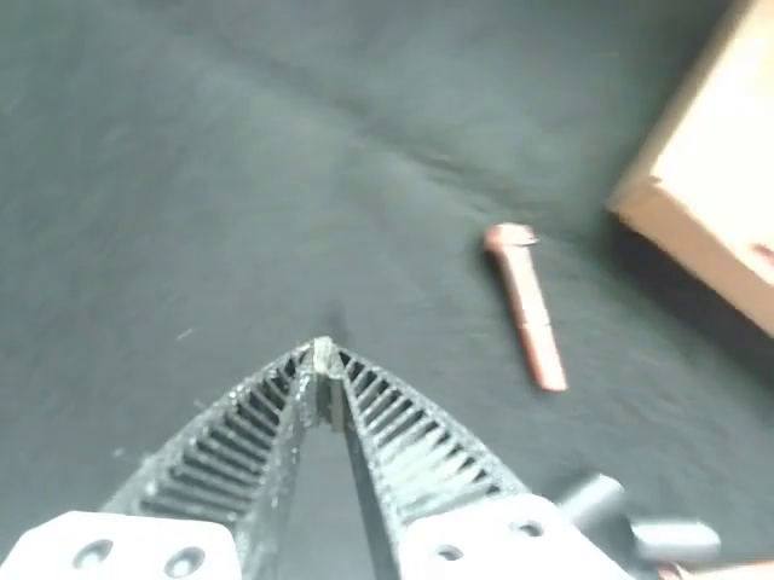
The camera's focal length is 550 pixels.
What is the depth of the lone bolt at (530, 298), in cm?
24.1
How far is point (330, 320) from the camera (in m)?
0.22
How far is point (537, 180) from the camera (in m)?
0.25
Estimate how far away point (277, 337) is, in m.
0.22
